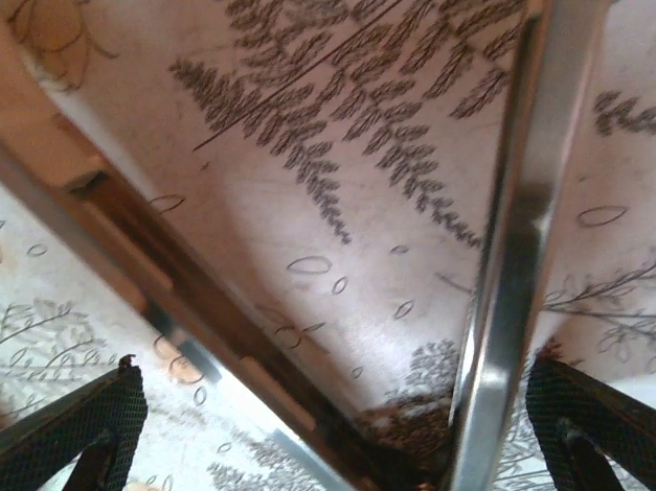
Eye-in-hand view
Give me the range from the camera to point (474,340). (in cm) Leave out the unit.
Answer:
9.0
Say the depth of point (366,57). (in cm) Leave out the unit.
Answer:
7.3
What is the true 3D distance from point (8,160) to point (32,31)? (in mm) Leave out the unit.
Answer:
26
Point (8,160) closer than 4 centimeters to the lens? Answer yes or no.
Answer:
No
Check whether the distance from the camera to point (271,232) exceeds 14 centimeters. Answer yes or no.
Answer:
No
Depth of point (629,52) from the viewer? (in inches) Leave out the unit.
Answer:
2.6
